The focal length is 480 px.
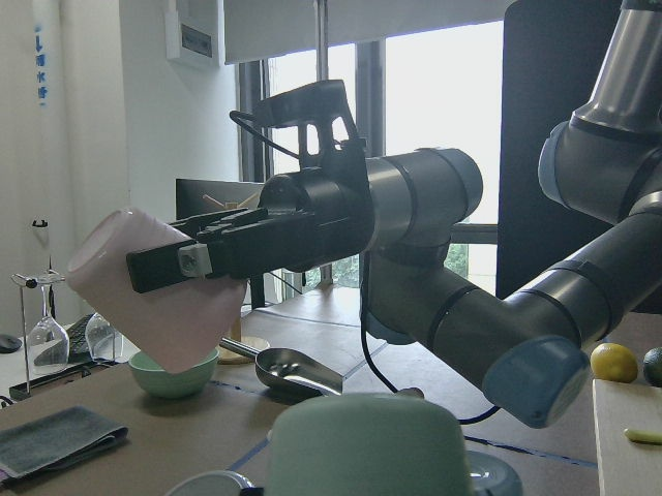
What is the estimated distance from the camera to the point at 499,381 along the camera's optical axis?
1.106 feet

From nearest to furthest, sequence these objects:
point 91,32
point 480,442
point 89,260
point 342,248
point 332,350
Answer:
point 89,260, point 342,248, point 480,442, point 332,350, point 91,32

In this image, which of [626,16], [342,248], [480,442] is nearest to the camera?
[342,248]

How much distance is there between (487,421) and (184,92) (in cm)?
265.4

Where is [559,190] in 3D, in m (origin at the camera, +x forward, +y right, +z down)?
(0.567, 0.268, -0.071)

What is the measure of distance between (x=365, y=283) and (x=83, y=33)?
2661mm

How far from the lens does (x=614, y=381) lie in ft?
2.403

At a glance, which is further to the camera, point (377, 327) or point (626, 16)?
point (626, 16)

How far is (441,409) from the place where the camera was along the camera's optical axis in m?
0.132

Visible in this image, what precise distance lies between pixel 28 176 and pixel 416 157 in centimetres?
283.1

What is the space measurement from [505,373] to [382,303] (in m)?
0.112

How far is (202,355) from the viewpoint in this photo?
0.944 ft

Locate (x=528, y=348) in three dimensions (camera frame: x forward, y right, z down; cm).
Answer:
(33.2, 13.6, 6.8)

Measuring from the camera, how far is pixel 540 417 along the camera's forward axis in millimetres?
318

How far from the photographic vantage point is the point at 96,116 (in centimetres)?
247.0

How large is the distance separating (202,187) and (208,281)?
3.429 feet

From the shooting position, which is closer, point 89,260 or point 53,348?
point 89,260

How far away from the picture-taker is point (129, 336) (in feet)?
0.894

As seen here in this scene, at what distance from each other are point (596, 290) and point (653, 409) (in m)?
0.385

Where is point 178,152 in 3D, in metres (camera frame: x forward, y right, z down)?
(2.769, -0.881, -0.567)

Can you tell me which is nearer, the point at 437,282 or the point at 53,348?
the point at 437,282

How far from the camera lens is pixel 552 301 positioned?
35.9 cm

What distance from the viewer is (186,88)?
9.184ft
